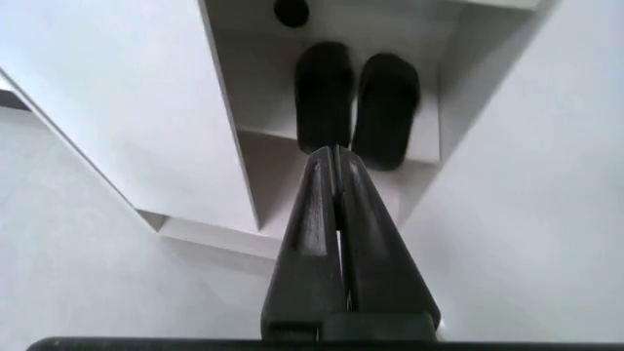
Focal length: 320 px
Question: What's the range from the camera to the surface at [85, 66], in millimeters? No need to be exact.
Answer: 379 millimetres.

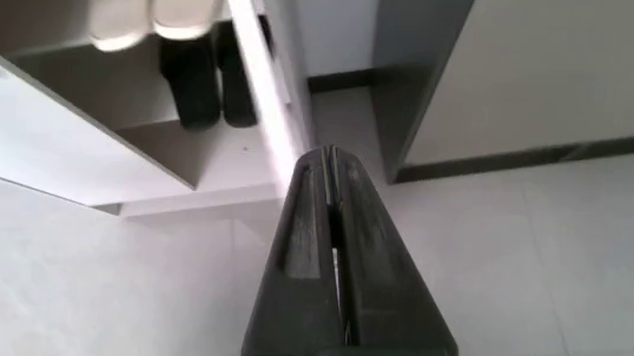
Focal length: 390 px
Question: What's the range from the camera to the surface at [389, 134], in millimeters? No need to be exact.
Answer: 866 millimetres.

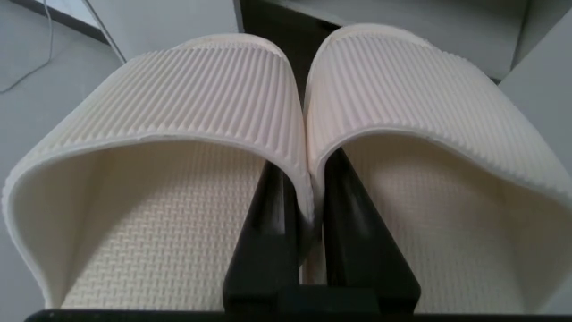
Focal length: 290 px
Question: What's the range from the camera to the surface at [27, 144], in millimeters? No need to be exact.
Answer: 898 millimetres.

